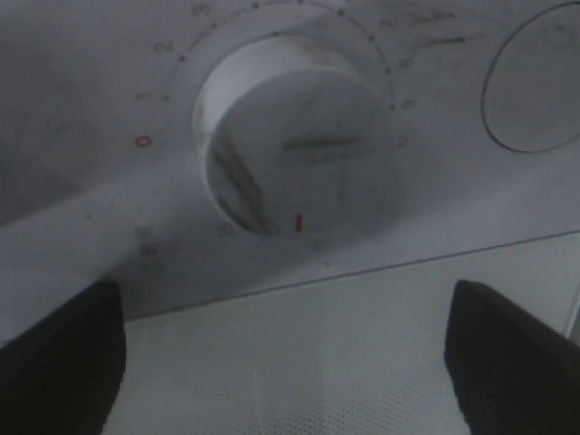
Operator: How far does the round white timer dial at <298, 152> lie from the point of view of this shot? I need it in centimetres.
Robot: Around 9.5 cm
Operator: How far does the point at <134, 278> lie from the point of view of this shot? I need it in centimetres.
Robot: Around 12.2 cm
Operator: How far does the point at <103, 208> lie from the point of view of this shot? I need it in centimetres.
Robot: Around 11.0 cm
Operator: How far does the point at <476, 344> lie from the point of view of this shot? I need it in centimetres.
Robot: Around 10.8 cm
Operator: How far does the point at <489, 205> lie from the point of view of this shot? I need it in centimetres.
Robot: Around 13.6 cm
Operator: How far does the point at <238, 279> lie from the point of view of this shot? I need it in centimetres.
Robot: Around 13.0 cm
